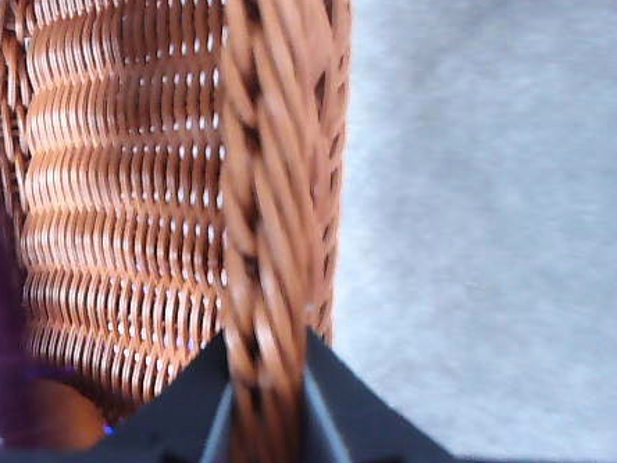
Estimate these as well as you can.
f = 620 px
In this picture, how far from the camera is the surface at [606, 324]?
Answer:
0.28 metres
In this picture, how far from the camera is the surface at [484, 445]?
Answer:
0.30 metres
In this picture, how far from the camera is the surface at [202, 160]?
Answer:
0.20 metres
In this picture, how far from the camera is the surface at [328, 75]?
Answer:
0.14 metres
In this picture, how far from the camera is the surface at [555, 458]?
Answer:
0.29 metres
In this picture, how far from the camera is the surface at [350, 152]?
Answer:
0.35 metres
